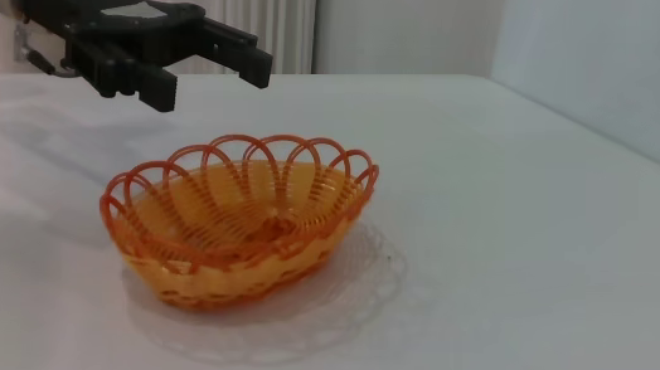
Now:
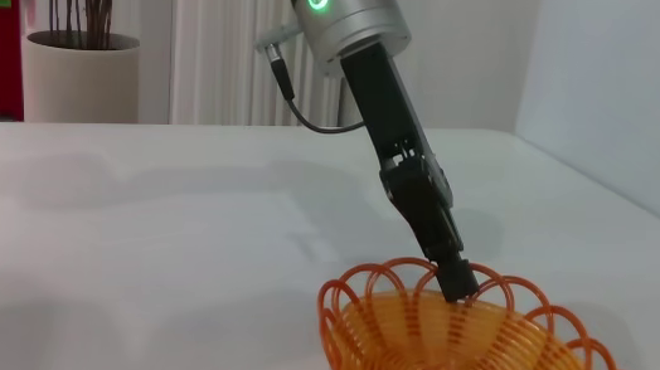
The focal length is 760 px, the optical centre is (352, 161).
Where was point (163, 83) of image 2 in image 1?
hidden
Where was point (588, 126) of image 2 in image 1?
[562, 65]
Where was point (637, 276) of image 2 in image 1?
[610, 204]
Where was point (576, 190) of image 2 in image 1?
[550, 127]
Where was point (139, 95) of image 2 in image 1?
hidden
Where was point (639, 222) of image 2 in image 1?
[611, 155]
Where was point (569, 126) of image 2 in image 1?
[543, 66]
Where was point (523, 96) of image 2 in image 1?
[497, 38]
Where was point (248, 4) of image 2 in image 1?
out of view
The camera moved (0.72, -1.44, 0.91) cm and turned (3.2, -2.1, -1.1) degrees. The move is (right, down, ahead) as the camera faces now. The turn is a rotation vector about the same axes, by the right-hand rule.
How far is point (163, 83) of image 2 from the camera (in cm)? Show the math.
In image 1: hidden, so can't triangulate
Depth ≈ 189.8 cm
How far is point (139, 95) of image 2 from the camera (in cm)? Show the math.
In image 1: hidden, so can't triangulate
Depth ≈ 208.5 cm
